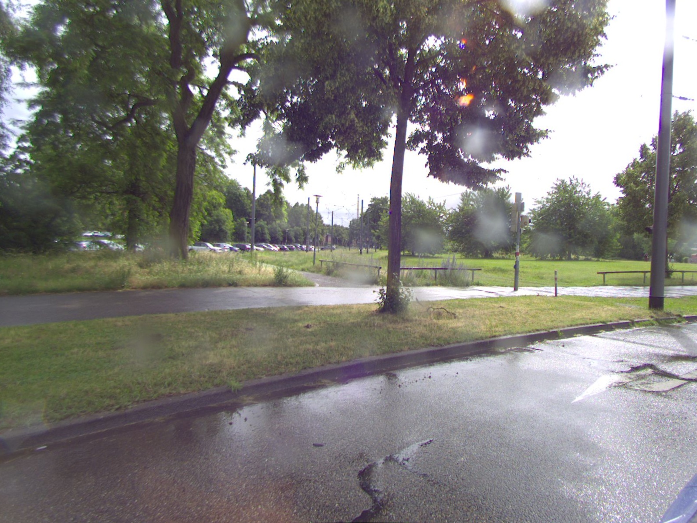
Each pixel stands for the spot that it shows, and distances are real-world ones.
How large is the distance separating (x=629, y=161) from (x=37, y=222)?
32.6 metres

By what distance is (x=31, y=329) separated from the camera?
6999 millimetres

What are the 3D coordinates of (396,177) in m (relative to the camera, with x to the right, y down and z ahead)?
(1.02, -1.70, 9.05)

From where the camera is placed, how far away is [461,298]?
42.1 feet

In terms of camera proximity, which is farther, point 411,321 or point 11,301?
point 11,301

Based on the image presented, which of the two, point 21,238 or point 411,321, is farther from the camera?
point 21,238

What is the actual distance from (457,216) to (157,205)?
4086 centimetres

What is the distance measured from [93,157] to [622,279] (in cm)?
2645

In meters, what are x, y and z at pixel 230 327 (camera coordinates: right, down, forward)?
(-1.98, 1.07, 7.39)

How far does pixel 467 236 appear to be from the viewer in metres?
56.9

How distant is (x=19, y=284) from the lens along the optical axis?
10.7 m

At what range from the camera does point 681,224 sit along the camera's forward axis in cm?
2350

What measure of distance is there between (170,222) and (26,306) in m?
7.63

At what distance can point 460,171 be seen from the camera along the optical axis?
925cm

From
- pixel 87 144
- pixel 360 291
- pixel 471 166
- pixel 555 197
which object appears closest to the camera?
pixel 471 166

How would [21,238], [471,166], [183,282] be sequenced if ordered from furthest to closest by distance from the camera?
1. [21,238]
2. [183,282]
3. [471,166]

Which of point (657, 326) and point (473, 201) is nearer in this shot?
point (657, 326)

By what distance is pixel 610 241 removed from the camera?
4864cm

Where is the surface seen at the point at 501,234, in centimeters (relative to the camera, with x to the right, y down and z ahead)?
(1945, -327, 5406)

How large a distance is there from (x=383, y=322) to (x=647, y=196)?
23.7m

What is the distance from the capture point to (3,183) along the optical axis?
18953mm

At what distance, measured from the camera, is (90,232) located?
22799 millimetres

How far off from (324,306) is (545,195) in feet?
167
